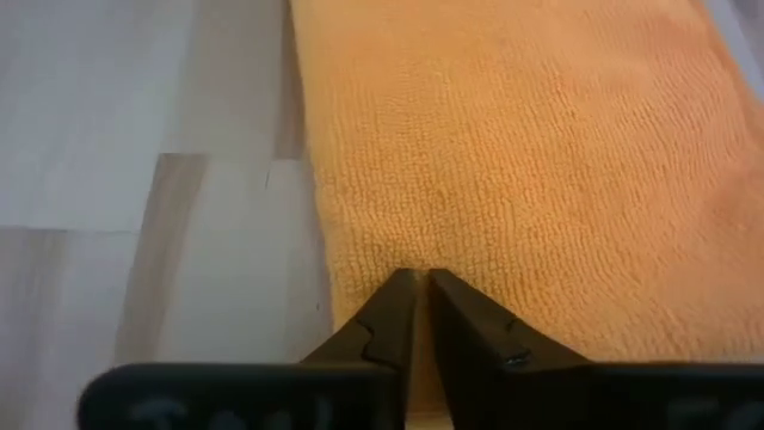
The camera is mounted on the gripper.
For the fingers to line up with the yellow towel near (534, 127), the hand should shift 3.8 cm right.
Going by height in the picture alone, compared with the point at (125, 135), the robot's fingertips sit lower.
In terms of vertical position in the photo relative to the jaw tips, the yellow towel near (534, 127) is further up.
